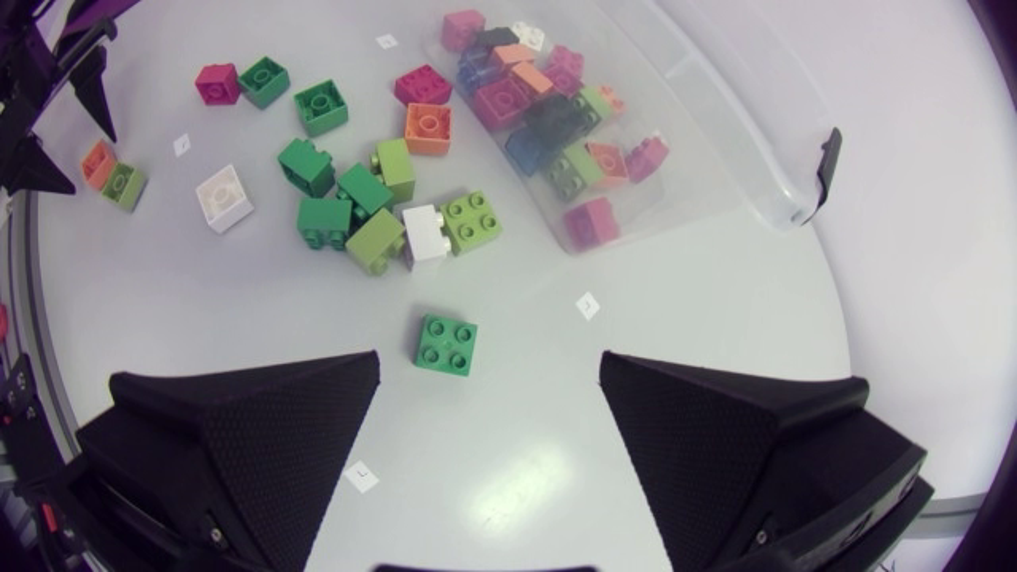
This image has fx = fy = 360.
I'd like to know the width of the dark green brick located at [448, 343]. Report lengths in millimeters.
31

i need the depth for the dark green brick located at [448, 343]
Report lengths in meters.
0.205

